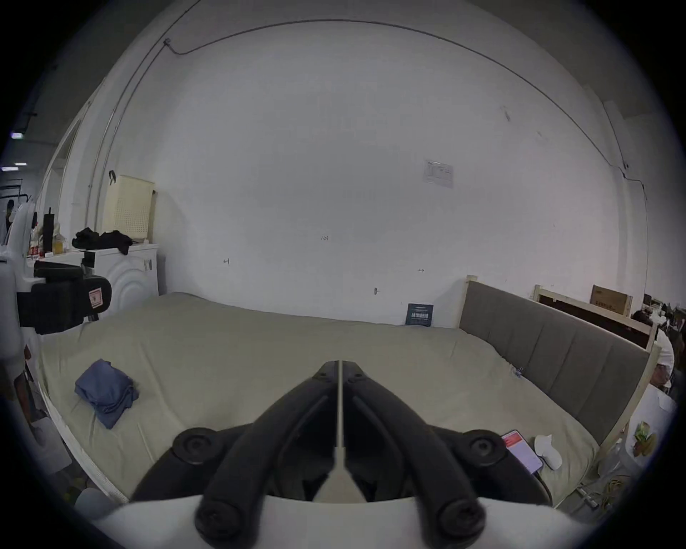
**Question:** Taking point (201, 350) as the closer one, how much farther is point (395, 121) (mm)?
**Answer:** 462 millimetres

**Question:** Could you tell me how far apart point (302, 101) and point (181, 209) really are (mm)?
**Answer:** 1174 millimetres

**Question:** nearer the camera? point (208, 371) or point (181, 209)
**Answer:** Point (208, 371)

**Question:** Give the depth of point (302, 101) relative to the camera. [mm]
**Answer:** 1055 millimetres

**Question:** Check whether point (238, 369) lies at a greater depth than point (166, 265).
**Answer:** No

